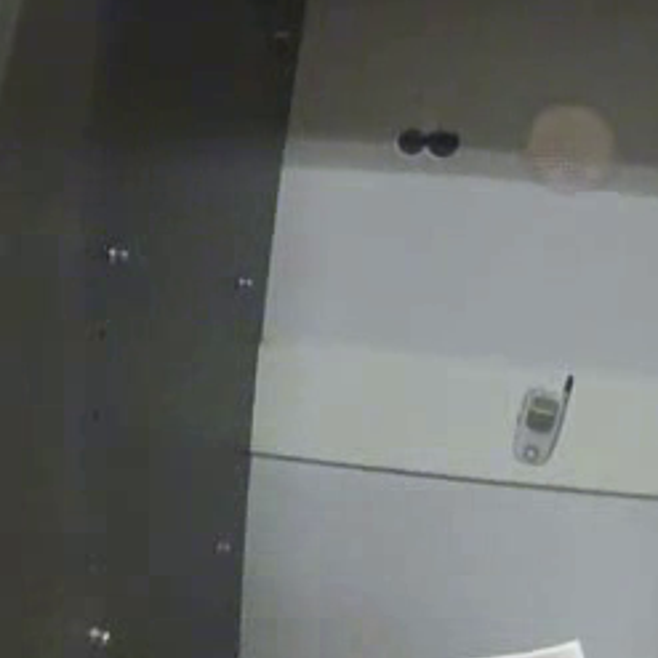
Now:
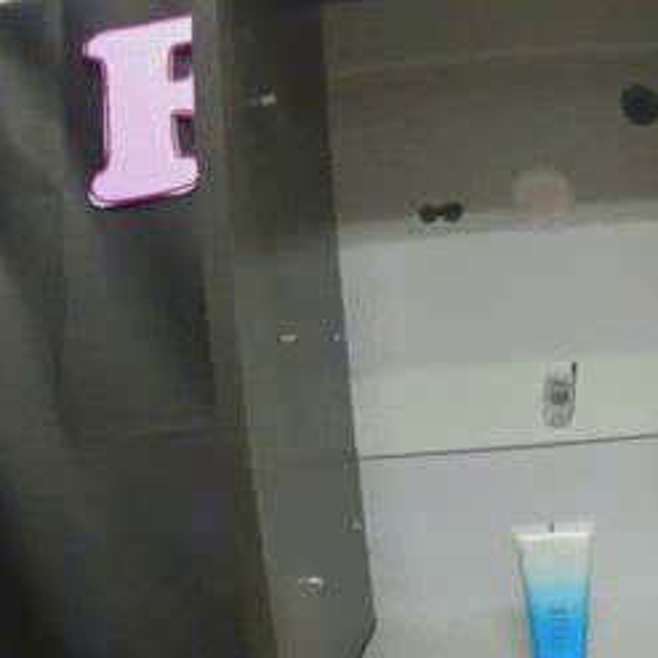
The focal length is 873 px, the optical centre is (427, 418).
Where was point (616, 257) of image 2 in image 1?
[655, 240]
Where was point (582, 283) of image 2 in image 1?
[600, 268]
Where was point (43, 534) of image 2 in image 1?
out of view
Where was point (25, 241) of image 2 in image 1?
out of view
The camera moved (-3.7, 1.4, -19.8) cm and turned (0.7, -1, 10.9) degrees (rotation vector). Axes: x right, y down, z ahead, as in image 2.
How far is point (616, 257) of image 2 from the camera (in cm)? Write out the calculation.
Same point in image 1: (655, 240)
Lens distortion: too large to triangulate
Estimated depth: about 67.1 cm
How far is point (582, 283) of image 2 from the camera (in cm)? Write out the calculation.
Same point in image 1: (600, 268)
Lens distortion: too large to triangulate
Estimated depth: about 67.5 cm
